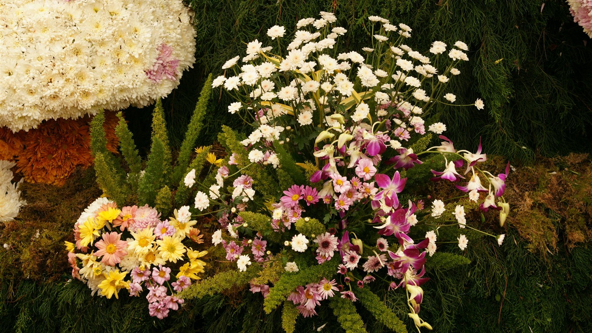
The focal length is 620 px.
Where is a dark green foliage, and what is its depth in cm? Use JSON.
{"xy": [193, 131], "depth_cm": 133.3}
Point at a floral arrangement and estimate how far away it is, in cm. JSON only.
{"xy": [341, 171], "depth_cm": 113.8}
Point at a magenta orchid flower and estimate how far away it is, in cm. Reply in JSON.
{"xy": [404, 158], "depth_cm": 111.9}
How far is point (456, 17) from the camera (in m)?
1.425
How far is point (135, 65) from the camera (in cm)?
133.9
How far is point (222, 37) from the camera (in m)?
1.528
